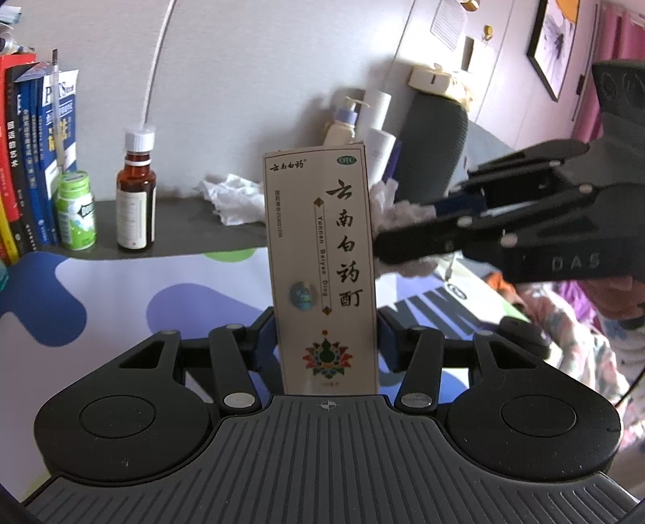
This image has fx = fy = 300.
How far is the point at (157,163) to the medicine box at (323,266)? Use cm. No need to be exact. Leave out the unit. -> 35
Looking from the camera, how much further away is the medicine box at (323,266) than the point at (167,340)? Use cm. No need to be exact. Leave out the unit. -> 5
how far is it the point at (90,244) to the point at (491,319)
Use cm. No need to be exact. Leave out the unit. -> 52
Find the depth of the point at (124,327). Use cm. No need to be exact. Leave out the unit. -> 20
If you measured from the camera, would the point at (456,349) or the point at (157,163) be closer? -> point at (456,349)
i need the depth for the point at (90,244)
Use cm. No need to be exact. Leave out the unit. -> 26
